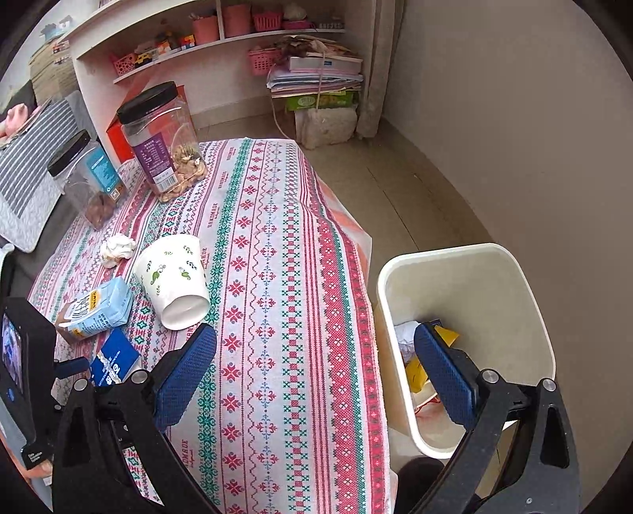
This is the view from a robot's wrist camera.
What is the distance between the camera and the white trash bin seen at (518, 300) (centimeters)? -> The camera is 24.7 centimeters from the white trash bin seen at (518, 300).
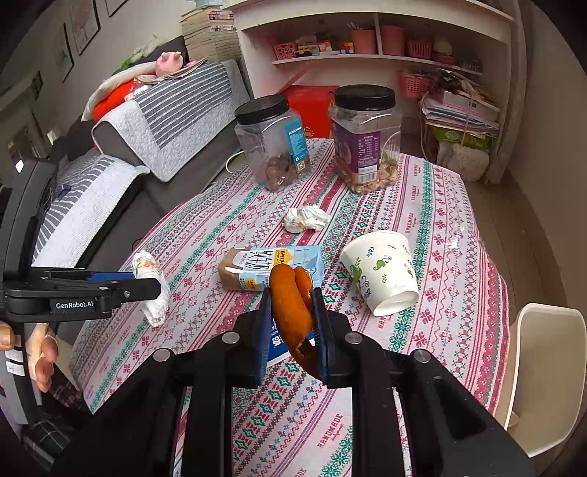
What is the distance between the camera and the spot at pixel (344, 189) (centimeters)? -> The camera is 38.3 centimeters from the spot at pixel (344, 189).
